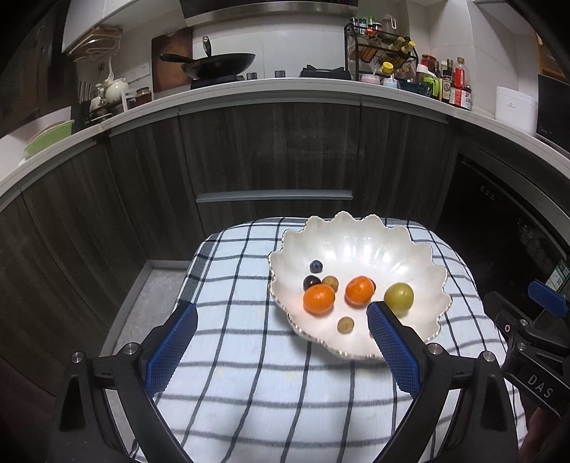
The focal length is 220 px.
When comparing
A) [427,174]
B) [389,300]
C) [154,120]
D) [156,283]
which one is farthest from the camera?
[156,283]

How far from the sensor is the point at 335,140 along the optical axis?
0.635m

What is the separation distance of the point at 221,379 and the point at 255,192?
0.639 m

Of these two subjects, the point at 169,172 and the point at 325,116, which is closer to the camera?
the point at 325,116

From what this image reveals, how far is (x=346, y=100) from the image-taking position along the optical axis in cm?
54.9

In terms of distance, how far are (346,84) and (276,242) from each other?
50.2 cm

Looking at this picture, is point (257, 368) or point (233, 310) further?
point (233, 310)

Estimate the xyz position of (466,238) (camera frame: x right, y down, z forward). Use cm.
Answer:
(65.8, -1.4, 57.6)

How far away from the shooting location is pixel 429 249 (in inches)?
12.64

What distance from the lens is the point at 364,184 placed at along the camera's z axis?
72.6cm

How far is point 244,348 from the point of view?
10.80 inches

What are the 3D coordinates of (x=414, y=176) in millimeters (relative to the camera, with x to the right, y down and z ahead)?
(493, -246, 687)

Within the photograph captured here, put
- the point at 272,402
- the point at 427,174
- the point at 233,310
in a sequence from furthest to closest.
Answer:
1. the point at 427,174
2. the point at 233,310
3. the point at 272,402

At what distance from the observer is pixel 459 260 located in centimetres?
37.7

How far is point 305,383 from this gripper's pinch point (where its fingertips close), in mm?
178

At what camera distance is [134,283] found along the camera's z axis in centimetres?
87.3

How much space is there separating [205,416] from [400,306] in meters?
0.301

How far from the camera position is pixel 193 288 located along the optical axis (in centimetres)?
35.4

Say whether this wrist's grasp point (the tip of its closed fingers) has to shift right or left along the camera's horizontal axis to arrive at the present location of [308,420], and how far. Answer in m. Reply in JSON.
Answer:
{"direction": "right", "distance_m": 0.031}

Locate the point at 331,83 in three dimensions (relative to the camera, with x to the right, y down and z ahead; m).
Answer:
(0.142, -0.458, 0.500)

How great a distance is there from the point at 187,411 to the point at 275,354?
0.144 metres

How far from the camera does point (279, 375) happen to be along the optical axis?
24.4 centimetres

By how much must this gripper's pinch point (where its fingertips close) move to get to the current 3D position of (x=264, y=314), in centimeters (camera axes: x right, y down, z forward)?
(-2.7, 7.4, 18.9)

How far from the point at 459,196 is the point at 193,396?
0.927m

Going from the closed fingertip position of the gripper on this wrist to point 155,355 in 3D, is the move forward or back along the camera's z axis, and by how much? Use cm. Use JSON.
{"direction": "back", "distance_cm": 6.7}

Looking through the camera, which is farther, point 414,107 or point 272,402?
point 414,107

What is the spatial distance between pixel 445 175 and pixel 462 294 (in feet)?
1.910
